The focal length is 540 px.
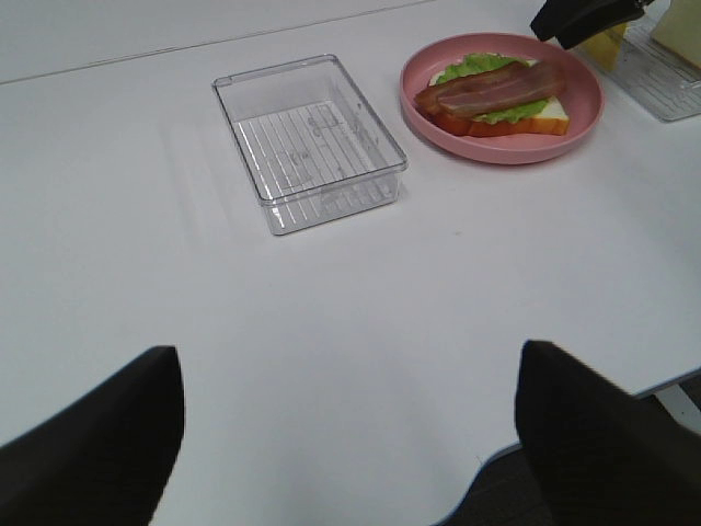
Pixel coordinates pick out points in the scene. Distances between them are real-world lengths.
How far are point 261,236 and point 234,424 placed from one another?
168 millimetres

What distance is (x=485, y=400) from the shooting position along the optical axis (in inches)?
14.70

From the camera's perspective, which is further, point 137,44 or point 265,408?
point 137,44

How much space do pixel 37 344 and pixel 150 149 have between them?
22.5 cm

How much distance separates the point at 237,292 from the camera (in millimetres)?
435

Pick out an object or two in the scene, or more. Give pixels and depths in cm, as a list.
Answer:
- plate [504,148]: 51.0 cm

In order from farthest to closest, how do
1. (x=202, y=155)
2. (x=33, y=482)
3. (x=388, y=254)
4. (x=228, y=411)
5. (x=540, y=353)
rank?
(x=202, y=155) > (x=388, y=254) > (x=228, y=411) > (x=540, y=353) > (x=33, y=482)

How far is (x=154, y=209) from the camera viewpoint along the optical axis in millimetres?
495

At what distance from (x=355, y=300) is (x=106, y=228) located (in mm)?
232

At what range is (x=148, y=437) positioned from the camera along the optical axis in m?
0.10

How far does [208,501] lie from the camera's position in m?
0.33

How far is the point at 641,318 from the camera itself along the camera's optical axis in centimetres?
41.6

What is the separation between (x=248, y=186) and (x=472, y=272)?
0.22 m

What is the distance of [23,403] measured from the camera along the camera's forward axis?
37.4cm

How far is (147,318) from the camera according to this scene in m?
0.42

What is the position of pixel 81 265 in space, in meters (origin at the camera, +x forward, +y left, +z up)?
(0.453, 0.222, -0.022)

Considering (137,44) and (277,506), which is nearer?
(277,506)

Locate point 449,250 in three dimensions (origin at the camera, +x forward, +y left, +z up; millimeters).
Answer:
(462, -87, -10)
